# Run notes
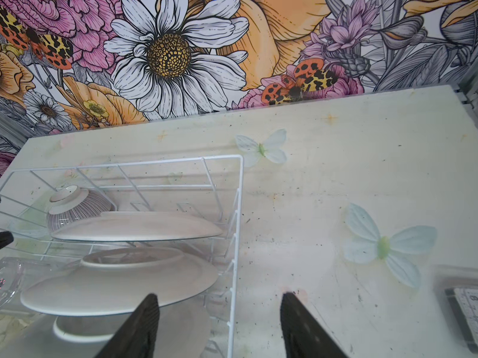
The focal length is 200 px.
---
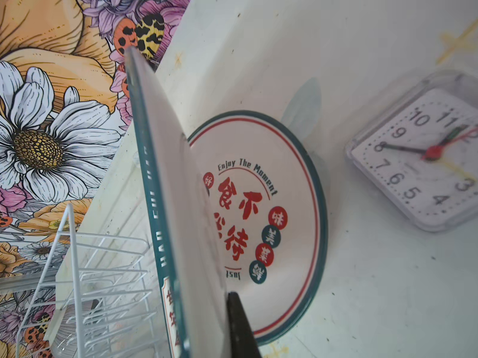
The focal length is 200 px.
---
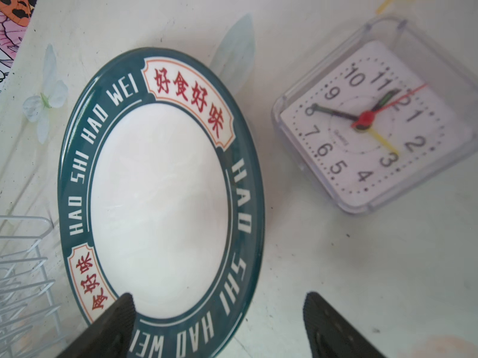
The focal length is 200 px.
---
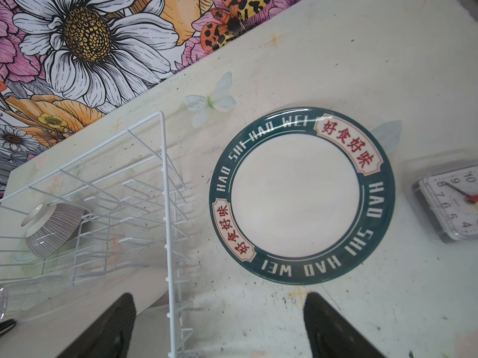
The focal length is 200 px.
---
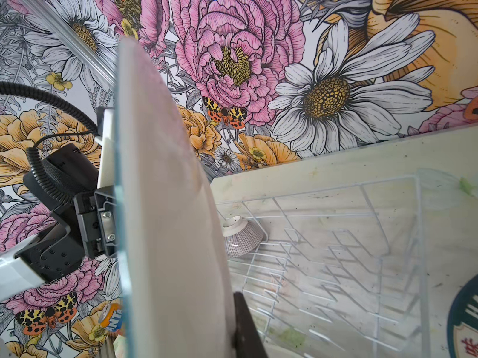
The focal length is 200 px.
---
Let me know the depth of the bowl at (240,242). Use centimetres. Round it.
44
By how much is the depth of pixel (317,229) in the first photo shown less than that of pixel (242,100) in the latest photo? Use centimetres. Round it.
26
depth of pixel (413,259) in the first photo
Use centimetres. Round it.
28
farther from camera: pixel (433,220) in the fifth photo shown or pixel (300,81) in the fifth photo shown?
pixel (300,81) in the fifth photo shown
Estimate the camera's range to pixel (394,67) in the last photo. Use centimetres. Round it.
37
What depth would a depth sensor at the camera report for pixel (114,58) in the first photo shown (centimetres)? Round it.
42
